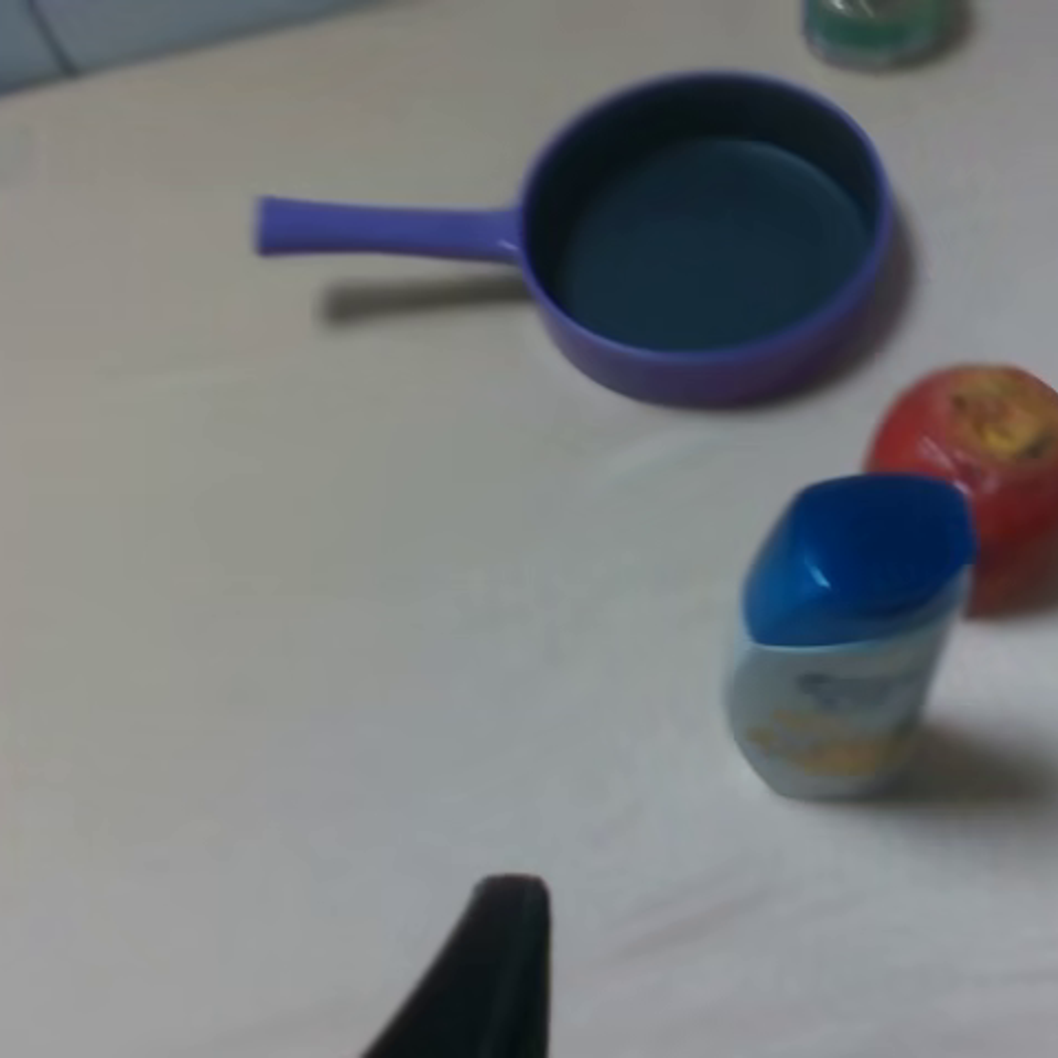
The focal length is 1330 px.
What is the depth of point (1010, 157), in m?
0.535
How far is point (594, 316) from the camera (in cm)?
51.7
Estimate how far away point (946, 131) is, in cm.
54.4
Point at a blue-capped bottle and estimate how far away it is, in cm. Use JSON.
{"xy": [860, 574], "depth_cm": 28.5}
